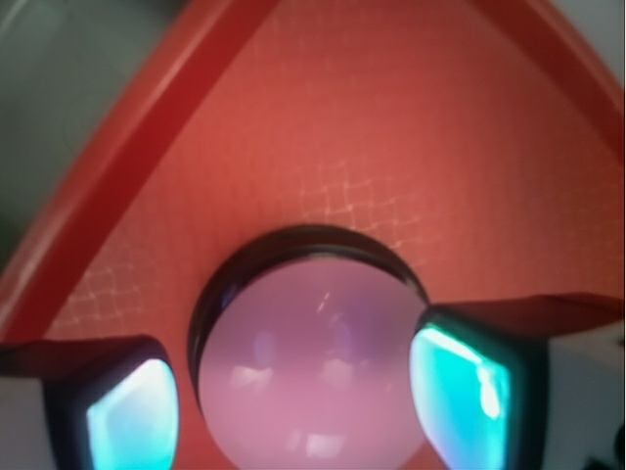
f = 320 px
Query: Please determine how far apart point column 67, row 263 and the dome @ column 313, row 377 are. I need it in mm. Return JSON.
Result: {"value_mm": 91}
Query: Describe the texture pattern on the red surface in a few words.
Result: fine grid of small squares
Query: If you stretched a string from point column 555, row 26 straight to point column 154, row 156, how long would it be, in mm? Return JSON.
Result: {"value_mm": 166}
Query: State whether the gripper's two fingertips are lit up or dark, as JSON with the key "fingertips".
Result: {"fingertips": "lit up"}
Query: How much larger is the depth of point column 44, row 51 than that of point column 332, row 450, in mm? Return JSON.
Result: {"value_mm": 41}
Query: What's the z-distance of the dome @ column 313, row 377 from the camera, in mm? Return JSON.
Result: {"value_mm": 89}
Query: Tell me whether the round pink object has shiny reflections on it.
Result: Yes, there are bright reflections on the round pink object.
